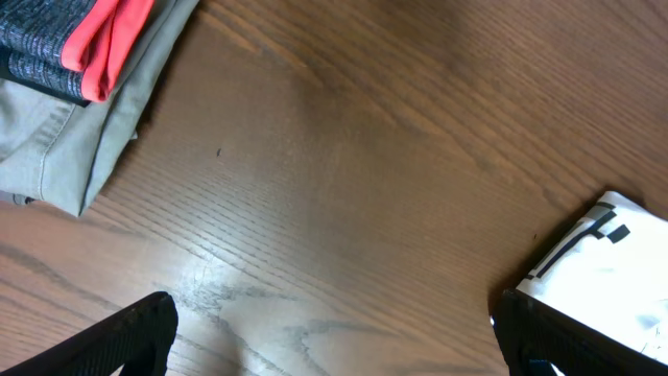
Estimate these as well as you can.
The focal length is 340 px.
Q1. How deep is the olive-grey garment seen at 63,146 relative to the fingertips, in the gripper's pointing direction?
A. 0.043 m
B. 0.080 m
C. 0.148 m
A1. C.

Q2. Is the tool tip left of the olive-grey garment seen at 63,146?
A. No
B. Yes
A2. A.

